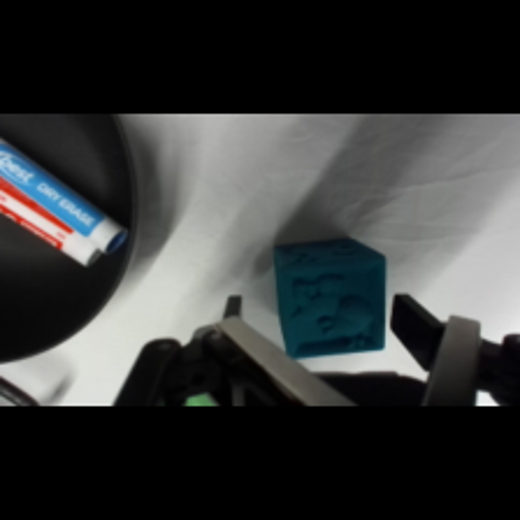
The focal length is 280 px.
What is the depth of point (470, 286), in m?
0.20
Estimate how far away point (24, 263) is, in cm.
18.3
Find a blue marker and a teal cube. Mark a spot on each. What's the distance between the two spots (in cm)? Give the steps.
Blue marker: at (19, 170), depth ~ 15.2 cm
Teal cube: at (330, 295), depth ~ 15.0 cm
Offset across the image ~ 18.1 cm
Depth offset = 15.2 - 15.0 = 0.2 cm
Straight-line distance = sqrt(offset across the image**2 + depth offset**2) = sqrt(18.1**2 + 0.2**2) = 18.1 cm
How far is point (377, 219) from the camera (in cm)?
19.0
